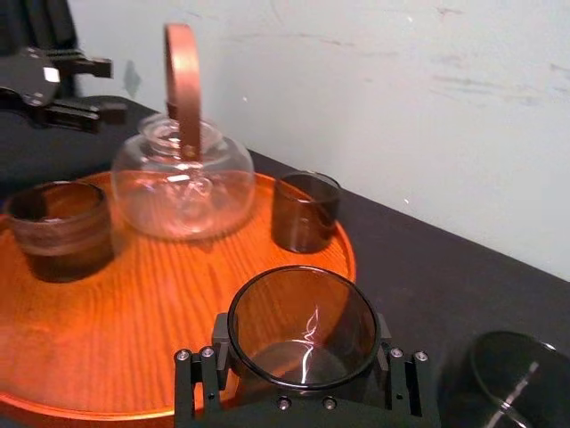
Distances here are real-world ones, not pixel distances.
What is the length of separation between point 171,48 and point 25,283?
0.22 meters

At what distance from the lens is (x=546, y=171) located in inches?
13.23

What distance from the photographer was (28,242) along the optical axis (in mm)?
253

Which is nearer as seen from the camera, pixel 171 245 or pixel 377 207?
pixel 171 245

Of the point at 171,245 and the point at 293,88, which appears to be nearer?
the point at 171,245

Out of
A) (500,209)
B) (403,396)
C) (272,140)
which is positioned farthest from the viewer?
(272,140)

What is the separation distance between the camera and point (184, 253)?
0.33 metres

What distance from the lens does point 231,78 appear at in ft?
1.86

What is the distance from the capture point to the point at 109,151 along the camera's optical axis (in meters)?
0.52

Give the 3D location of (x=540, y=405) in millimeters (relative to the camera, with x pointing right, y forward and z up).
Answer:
(146, 201, -107)

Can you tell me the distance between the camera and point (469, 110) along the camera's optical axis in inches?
14.21

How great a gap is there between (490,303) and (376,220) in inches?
5.88

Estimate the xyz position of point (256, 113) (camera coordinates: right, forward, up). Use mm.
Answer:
(-49, 558, 168)

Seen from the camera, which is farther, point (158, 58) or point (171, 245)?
point (158, 58)

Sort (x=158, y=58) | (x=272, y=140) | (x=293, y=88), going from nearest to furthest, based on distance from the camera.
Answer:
(x=293, y=88) → (x=272, y=140) → (x=158, y=58)

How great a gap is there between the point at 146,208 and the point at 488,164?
1.136ft

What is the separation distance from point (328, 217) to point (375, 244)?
0.07 meters

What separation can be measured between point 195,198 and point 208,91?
1.205ft

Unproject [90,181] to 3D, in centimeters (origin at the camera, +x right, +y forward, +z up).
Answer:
(-23.0, 40.8, 4.5)

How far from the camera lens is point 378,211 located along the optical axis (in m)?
0.43

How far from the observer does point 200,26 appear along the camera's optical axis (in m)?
0.57

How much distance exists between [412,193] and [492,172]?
0.09 m

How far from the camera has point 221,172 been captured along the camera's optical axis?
0.33m
